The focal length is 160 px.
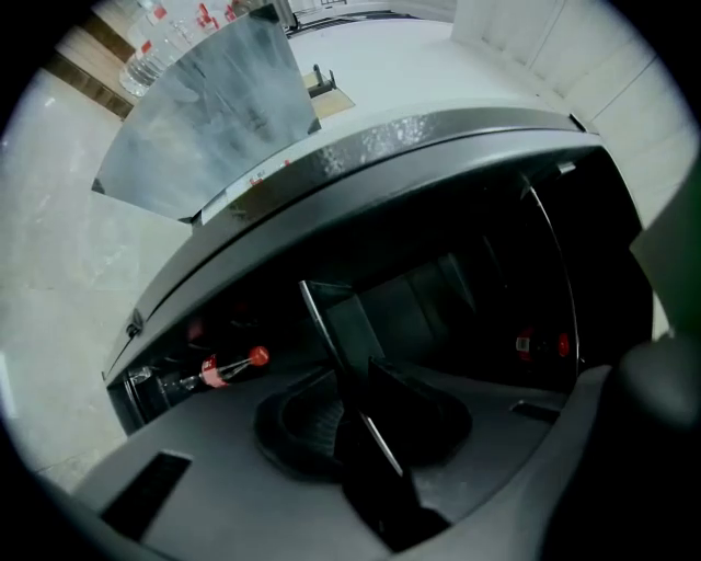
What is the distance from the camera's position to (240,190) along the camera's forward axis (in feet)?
1.995

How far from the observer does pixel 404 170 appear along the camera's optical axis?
0.061 metres

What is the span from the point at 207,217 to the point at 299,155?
0.533 meters

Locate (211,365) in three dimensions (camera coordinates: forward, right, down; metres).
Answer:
(0.207, -0.236, 0.145)

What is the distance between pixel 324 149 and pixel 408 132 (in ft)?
0.105

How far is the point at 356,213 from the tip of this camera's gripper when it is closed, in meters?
0.093

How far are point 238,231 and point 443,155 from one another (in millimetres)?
87

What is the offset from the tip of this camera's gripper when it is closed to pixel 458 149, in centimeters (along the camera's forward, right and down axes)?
(-6.1, 3.4, -10.5)

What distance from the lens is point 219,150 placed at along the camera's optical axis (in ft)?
1.380

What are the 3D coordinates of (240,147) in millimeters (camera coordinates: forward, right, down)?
(460, -432, -505)

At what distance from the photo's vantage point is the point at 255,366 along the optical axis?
22.2 cm

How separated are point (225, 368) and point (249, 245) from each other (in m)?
0.279

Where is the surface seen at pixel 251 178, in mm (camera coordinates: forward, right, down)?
(606, -457, -453)

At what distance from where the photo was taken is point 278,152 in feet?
1.886

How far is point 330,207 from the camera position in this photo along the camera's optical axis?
63mm

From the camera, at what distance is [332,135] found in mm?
595

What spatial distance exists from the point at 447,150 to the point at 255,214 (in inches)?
3.15

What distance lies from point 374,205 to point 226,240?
2.41 inches

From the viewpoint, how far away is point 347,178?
0.055 metres

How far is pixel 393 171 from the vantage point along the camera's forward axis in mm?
56
